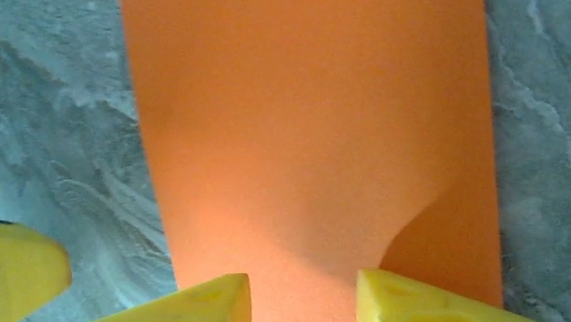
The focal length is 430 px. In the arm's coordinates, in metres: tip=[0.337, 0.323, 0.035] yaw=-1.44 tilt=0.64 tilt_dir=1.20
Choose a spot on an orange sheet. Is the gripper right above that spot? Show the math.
Orange sheet: pixel (302, 3)
Going straight down, the gripper lands at: (331, 269)
Offset right in the image ≈ -0.005 m
Offset up in the image ≈ 0.062 m
Image right, in the arm's axes = (cos(yaw), sin(yaw)) = (cos(-1.44), sin(-1.44)) = (0.130, -0.991)
Image up, in the arm's axes = (-sin(yaw), cos(yaw)) = (0.991, 0.130)
Move = offset right × image right + offset up × image up = -0.005 × (0.130, -0.991) + 0.062 × (0.991, 0.130) = (0.061, 0.013) m
New position = tip + move = (0.337, 0.323) + (0.061, 0.013) = (0.398, 0.336) m
Length of the move = √(0.061² + 0.013²) = 0.062 m
Lined up (within 0.02 m)? 0.062 ≥ 0.02, so no
